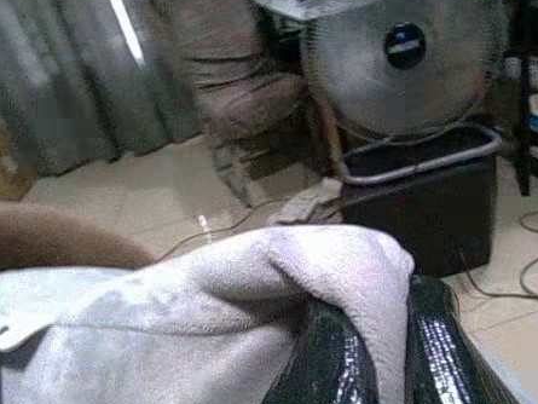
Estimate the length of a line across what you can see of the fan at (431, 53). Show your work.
True size ≈ 43.7 cm
Edge pixels: (302, 53), (502, 53)
Size in the image = 502 − 302 = 200 px
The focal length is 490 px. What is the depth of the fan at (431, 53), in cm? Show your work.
Distance = focal length × true size ÷ size in the image = 490 × 43.7 ÷ 200 = 107.1 cm
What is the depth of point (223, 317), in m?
0.104
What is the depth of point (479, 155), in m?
1.134
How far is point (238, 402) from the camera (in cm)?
10.3
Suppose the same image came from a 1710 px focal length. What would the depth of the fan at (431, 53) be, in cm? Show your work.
Distance = focal length × true size ÷ size in the image = 1710 × 43.7 ÷ 200 = 373.6 cm
